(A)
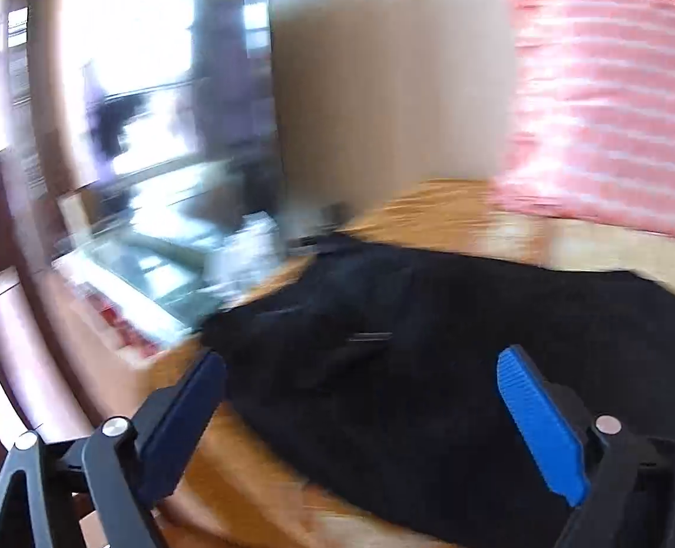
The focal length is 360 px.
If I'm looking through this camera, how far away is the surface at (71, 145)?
~1.774 m
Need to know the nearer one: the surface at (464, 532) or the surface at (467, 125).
The surface at (464, 532)
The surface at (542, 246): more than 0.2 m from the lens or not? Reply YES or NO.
YES
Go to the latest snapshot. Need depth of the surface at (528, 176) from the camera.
~0.496 m
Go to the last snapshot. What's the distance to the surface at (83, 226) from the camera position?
~1.525 m
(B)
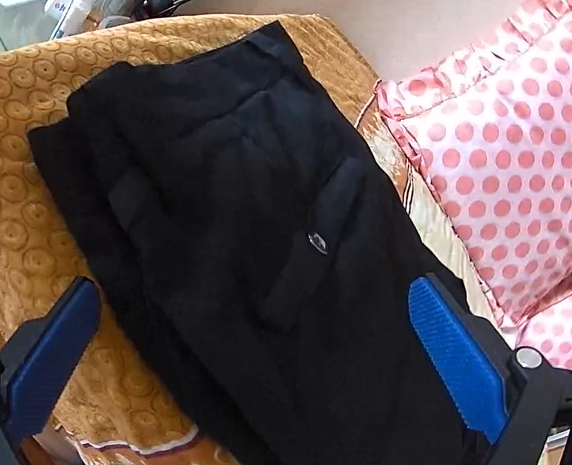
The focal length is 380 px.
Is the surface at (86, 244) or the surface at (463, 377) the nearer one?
The surface at (463, 377)
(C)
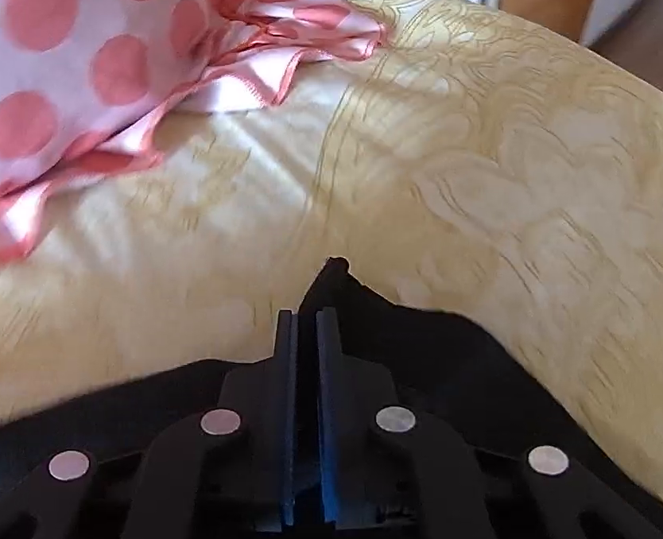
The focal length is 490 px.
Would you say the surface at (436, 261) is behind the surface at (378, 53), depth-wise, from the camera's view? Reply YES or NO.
NO
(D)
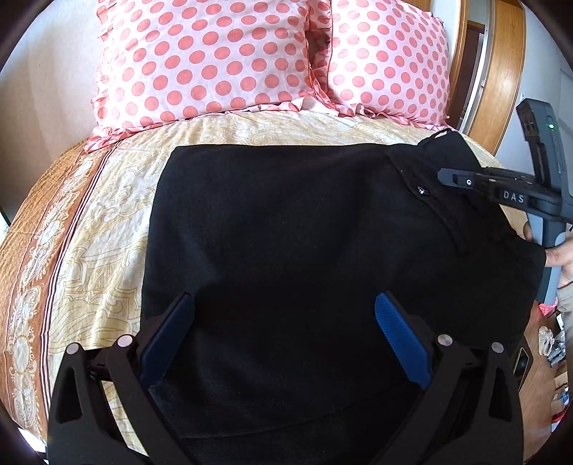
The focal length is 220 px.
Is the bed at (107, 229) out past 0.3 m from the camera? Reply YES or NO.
NO
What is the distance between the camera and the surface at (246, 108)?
~0.357 m
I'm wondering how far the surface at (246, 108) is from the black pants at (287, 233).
~0.333 m
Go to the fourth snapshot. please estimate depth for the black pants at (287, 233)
~0.131 m
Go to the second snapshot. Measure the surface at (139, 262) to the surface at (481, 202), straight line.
~0.521 m
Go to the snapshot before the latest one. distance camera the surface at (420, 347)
~0.122 m
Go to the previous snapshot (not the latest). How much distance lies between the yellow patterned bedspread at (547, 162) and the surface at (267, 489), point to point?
~0.147 m
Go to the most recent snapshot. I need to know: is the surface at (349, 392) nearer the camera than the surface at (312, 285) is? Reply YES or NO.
YES
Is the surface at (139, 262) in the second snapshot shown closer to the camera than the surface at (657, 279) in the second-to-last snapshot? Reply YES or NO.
YES
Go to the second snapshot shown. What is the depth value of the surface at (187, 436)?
~0.122 m
